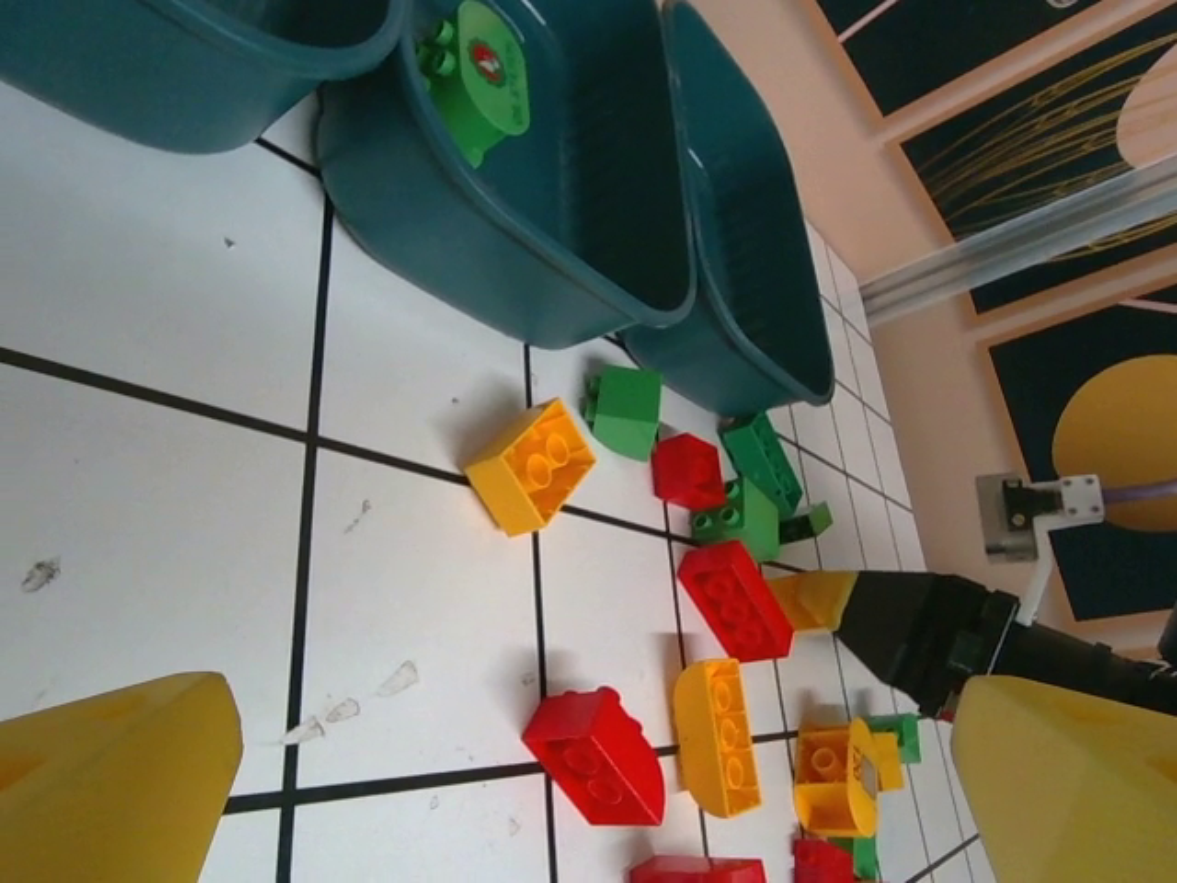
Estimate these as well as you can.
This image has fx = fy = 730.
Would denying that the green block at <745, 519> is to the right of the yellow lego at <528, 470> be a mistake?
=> Yes.
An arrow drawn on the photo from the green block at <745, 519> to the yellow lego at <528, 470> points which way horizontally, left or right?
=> Left.
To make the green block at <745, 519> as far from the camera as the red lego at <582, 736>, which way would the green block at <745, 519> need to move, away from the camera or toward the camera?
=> Toward the camera.
